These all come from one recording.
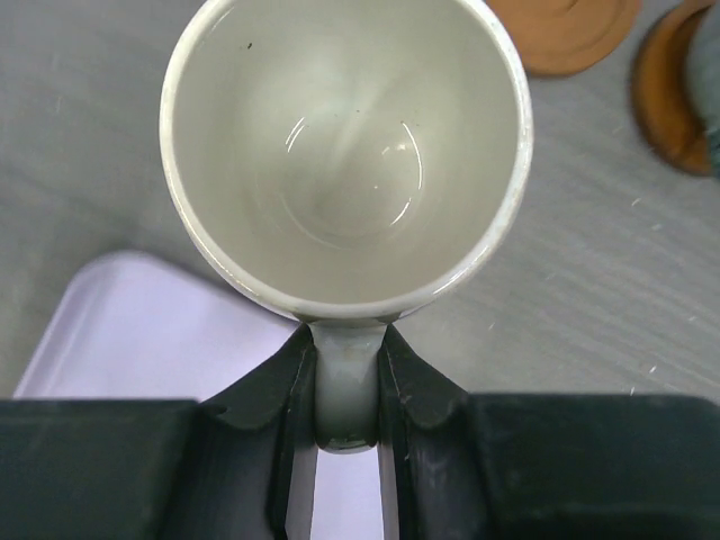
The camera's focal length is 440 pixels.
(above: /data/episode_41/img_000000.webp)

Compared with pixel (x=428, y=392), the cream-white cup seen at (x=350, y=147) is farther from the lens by 69 millimeters.
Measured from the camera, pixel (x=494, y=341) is 271 millimeters away.
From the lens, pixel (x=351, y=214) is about 159 millimeters away.
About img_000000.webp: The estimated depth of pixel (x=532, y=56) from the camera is 252 millimeters.
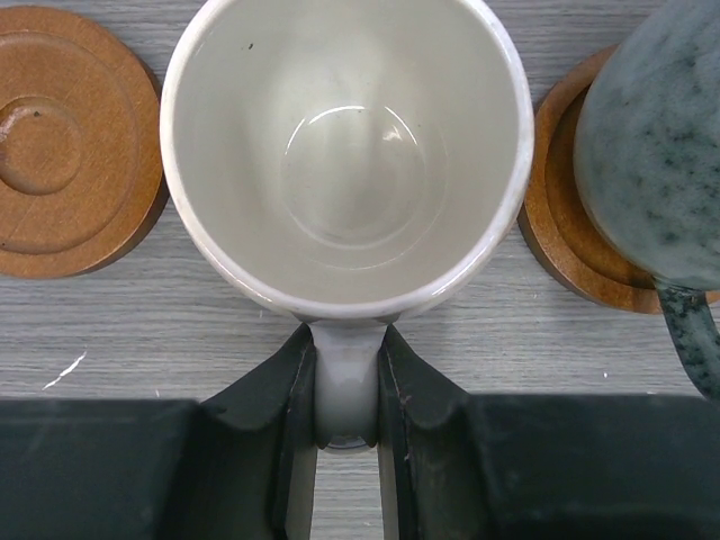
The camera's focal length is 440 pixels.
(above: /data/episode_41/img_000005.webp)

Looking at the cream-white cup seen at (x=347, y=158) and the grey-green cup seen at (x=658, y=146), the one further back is the cream-white cup.
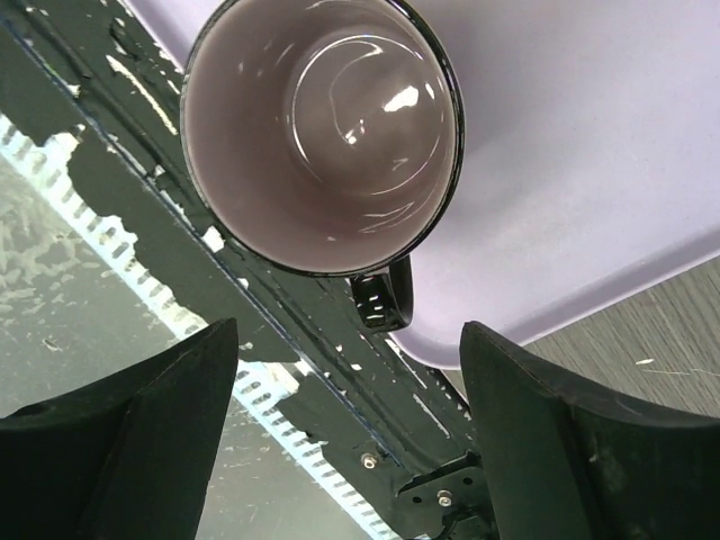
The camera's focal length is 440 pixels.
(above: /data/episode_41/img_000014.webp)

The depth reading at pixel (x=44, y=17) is 224 millimeters.
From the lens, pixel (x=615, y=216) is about 203 millimeters away.
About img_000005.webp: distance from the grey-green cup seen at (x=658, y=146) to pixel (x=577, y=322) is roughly 95 millimeters
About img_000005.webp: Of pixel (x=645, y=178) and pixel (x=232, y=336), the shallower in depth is pixel (x=645, y=178).
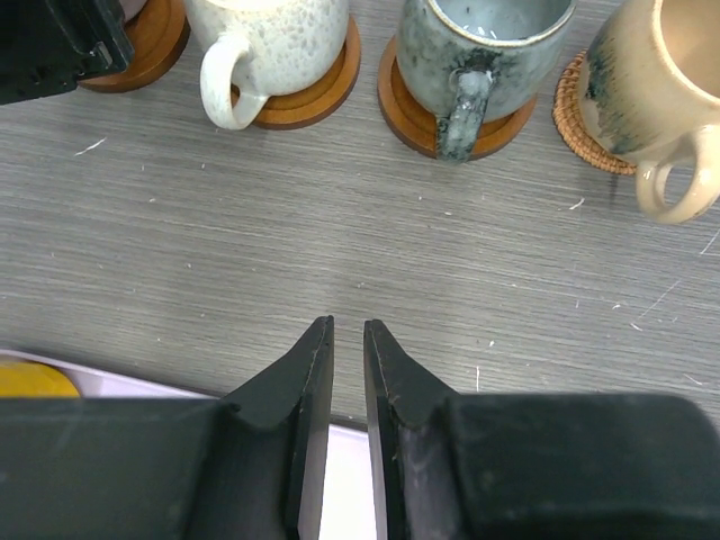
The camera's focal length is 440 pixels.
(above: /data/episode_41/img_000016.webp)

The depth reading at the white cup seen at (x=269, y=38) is 233 millimeters.
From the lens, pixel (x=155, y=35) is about 309 millimeters away.
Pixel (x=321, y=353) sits 109 millimeters from the camera.
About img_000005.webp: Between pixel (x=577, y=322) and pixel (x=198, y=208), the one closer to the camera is pixel (x=198, y=208).
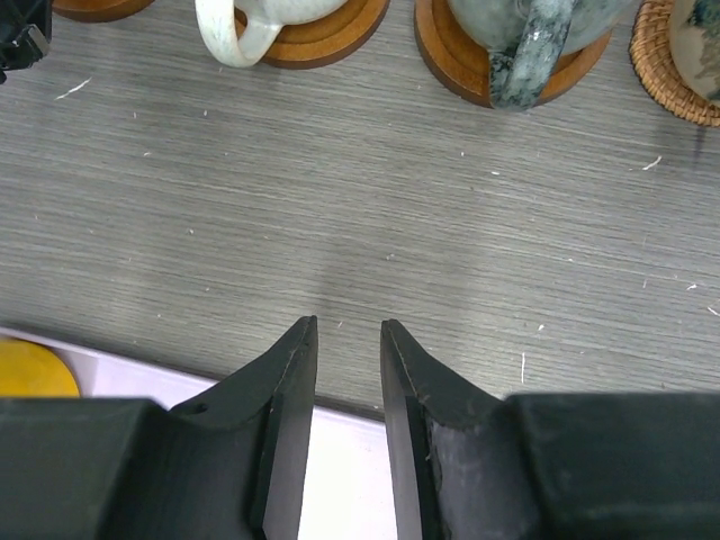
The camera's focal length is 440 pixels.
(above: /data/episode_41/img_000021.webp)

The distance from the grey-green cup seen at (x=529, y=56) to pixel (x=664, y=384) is 194 millimeters.
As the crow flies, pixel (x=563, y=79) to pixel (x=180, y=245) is 234 millimeters.
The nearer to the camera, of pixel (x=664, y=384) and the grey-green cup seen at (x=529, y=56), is the grey-green cup seen at (x=529, y=56).
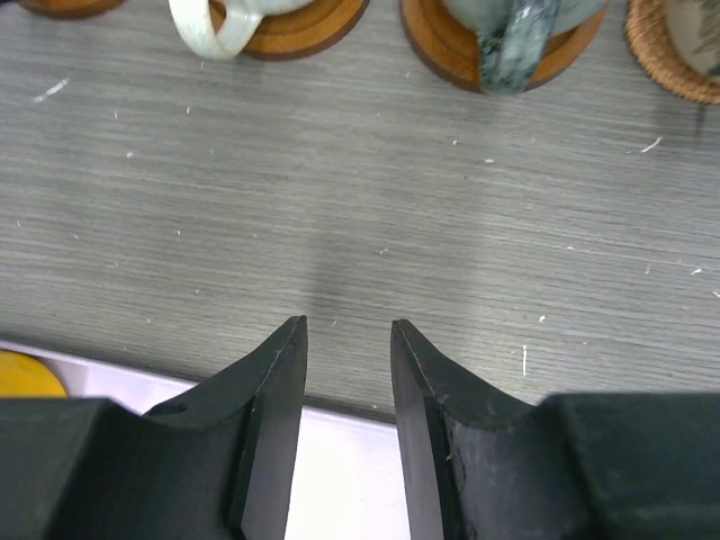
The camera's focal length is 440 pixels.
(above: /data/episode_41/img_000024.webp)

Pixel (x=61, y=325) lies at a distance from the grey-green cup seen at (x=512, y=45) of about 271 millimeters.
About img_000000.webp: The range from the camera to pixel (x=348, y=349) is 114 millimeters.
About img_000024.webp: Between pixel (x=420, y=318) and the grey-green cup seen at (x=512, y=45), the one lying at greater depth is pixel (x=420, y=318).
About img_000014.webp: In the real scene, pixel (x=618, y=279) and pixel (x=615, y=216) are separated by 32 millimeters, point to point.
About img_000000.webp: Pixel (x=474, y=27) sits 107 millimeters from the camera.
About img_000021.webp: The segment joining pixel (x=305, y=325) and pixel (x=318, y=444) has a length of 140 millimeters.
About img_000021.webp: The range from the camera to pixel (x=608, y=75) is 250 millimeters.
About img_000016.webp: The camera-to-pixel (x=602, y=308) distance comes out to 289 millimeters.
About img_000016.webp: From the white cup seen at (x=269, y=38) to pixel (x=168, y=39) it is 122 millimeters.
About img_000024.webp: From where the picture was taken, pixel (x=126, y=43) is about 254 millimeters away.
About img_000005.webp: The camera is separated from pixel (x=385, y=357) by 108 millimeters.
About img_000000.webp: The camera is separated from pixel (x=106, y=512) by 30 millimeters.
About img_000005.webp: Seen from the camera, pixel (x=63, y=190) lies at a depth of 181 millimeters.
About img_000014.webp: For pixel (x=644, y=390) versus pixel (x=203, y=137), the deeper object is pixel (x=644, y=390).
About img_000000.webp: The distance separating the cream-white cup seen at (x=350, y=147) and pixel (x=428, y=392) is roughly 97 millimeters.
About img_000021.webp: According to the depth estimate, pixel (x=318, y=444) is 249 millimeters from the camera.
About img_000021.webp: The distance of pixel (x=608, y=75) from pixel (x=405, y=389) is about 252 millimeters.
